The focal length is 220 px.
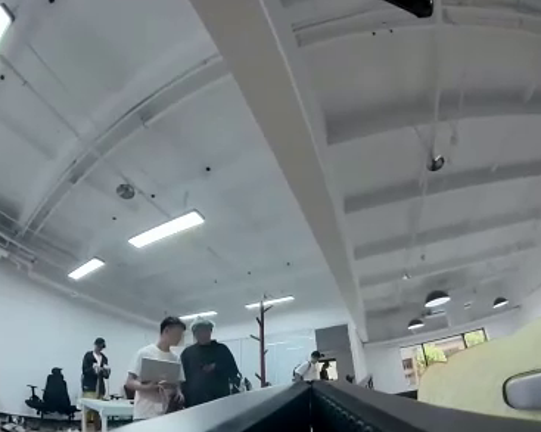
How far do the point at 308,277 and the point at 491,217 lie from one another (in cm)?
496.2

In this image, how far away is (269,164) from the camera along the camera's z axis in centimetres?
321.2

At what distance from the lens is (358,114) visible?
2.611 m

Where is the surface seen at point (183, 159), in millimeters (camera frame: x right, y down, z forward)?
(-1166, -776, 3074)

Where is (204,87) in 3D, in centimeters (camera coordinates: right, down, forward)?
(-66.4, -127.2, 217.9)

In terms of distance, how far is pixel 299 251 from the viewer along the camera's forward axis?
4857 millimetres

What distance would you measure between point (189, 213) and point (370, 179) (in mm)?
2693

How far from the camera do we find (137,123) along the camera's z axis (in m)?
2.437

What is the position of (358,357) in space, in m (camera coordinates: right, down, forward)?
(2.121, 3.418, 4.407)

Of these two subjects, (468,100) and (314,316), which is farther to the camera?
(314,316)

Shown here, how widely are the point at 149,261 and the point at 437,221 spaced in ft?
21.324

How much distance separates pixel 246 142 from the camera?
115.58 inches

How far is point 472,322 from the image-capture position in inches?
167.40

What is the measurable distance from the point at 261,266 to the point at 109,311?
4.153 m

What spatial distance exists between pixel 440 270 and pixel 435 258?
1.204 ft

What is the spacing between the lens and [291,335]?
5.385 meters

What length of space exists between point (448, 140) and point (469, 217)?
2.456m

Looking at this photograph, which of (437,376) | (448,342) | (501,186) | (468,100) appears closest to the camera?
(437,376)

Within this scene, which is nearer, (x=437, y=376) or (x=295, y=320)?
(x=437, y=376)

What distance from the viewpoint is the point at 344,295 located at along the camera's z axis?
2.835 metres

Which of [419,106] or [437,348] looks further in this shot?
[437,348]

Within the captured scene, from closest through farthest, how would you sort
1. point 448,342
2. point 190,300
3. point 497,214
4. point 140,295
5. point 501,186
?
1. point 501,186
2. point 497,214
3. point 448,342
4. point 140,295
5. point 190,300

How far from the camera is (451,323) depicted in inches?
175.30
